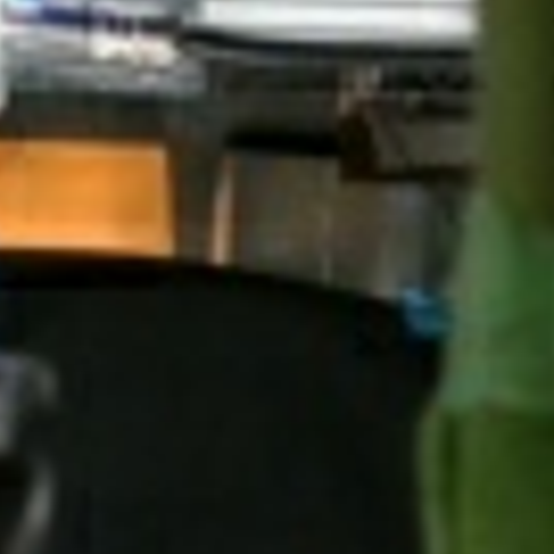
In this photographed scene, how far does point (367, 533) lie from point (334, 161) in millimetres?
1120

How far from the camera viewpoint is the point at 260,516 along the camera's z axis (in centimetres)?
106.3

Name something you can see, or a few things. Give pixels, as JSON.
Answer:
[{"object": "green stem", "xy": [525, 384]}]

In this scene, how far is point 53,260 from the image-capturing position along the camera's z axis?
43.52 inches

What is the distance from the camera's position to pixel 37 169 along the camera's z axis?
2173 mm

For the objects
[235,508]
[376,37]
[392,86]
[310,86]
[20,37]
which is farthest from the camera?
[310,86]

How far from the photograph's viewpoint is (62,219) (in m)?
2.166

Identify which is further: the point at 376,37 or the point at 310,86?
the point at 310,86

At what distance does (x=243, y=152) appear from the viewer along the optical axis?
218.1cm

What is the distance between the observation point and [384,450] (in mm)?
1076

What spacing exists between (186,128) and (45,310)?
3.662ft

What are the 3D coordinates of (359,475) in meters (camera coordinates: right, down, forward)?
(0.071, 0.171, 1.071)

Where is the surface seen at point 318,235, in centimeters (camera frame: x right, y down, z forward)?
(7.3, -7.3, 219.5)

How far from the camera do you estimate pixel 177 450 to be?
1.061 meters

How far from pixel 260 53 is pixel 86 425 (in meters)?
0.631

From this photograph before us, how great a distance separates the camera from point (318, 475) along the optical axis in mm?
1068

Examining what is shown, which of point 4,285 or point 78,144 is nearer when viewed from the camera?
point 4,285

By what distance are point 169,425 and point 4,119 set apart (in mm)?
1254
